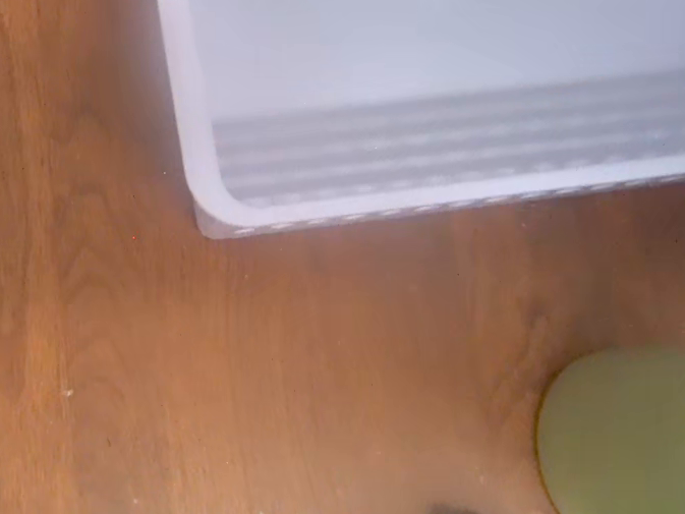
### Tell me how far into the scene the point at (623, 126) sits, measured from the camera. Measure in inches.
Looks like 14.1 inches.

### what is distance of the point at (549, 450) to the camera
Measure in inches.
I'd estimate 12.5 inches.

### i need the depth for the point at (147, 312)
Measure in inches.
Depth: 11.0 inches.

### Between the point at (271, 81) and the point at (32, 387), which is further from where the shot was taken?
The point at (271, 81) is more distant.

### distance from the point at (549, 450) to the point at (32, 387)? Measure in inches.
~8.0 inches

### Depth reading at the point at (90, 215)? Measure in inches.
Approximately 10.8 inches.

